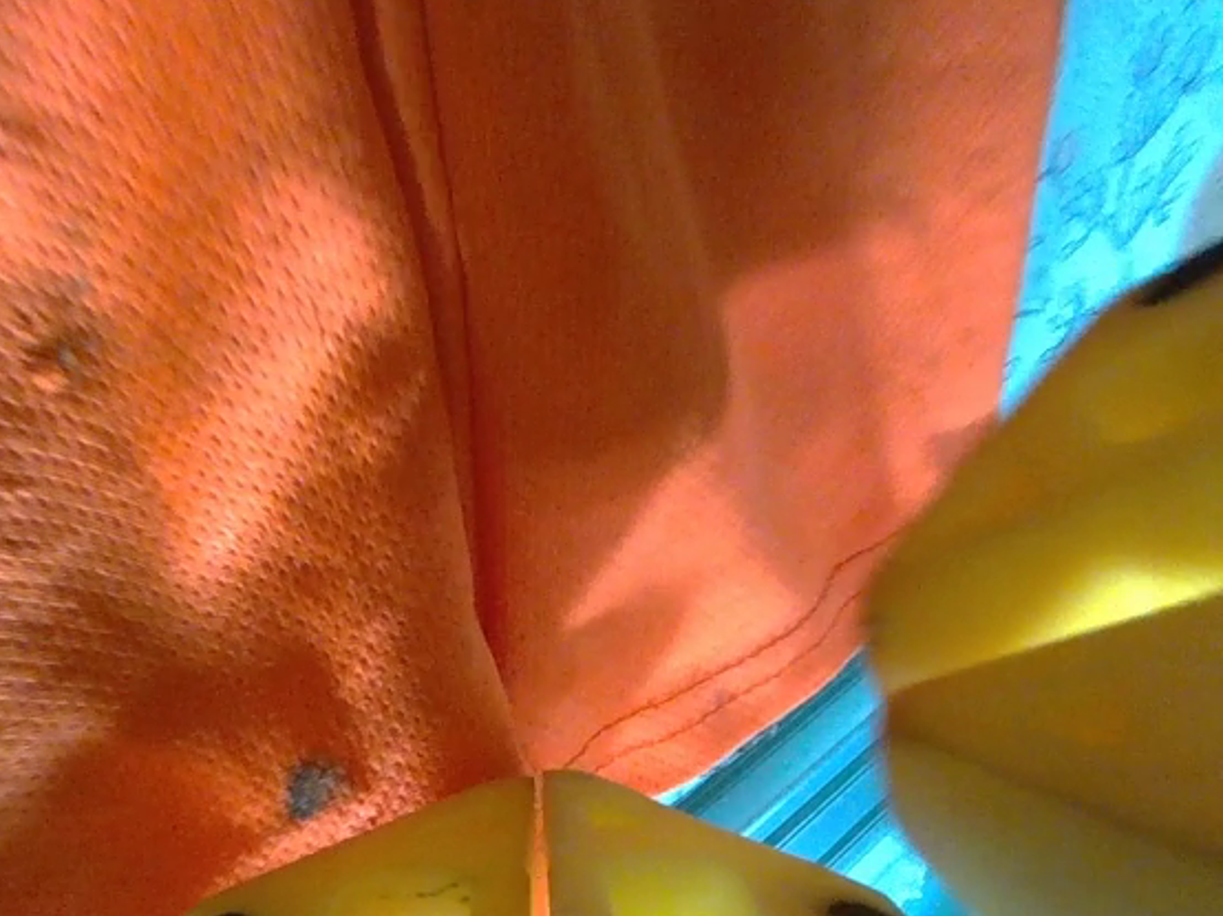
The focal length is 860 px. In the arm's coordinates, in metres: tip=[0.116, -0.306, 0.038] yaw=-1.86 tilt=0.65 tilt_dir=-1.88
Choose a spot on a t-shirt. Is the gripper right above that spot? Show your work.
T-shirt: at (142, 303)
Going straight down, the gripper lands at: (500, 777)
Error right in the image ≈ -0.024 m
Error up in the image ≈ 0.057 m
Image right, in the arm's axes = (cos(yaw), sin(yaw)) = (cos(-1.86), sin(-1.86)) = (-0.285, -0.958)
Image up, in the arm's axes = (-sin(yaw), cos(yaw)) = (0.958, -0.285)
Move = error right × image right + error up × image up = -0.024 × (-0.285, -0.958) + 0.057 × (0.958, -0.285) = (0.061, 0.007) m
Target = tip + move = (0.116, -0.306) + (0.061, 0.007) = (0.177, -0.299) m
Distance to move = √(0.061² + 0.007²) = 0.061 m
Lined up (within 0.02 m)? 0.061 ≥ 0.02, so no
